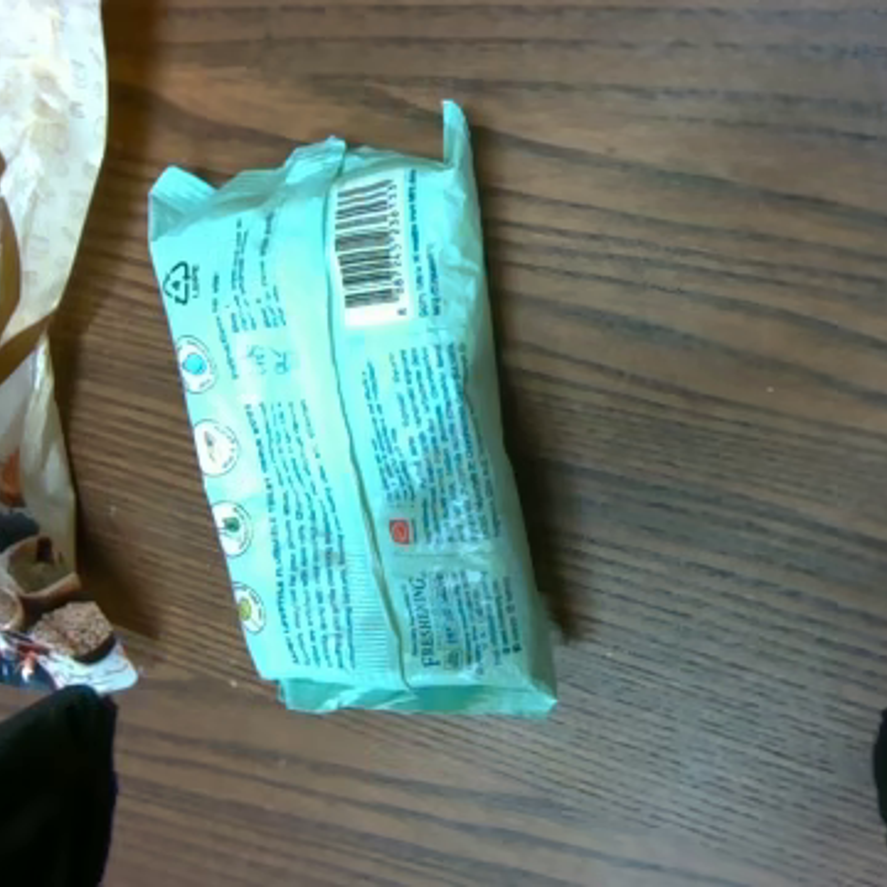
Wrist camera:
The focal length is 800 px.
State whether the gripper appears to the left or right of the green packet in the photo. right
Retreating from the barcode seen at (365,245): gripper down or up in the image? down
Assume the gripper stays where it is. Does the barcode need to move right to align with it? (Y/N) Y
In the image, which vertical direction moves the gripper toward the green packet? up
